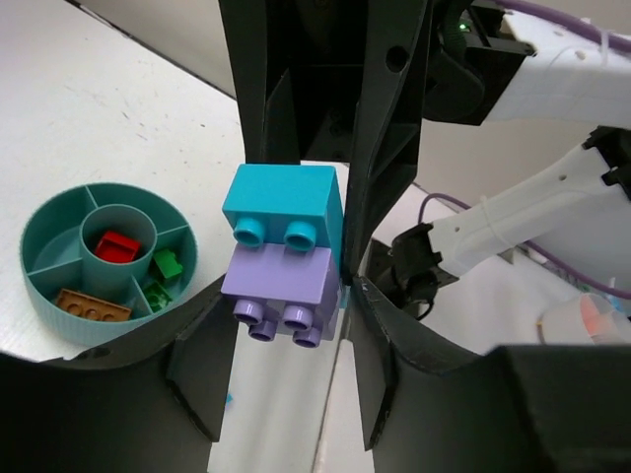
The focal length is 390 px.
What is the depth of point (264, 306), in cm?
11.8
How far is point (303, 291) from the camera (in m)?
0.110
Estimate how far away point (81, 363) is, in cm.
6.3
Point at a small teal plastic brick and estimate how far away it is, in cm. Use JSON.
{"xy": [279, 204], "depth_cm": 11.2}
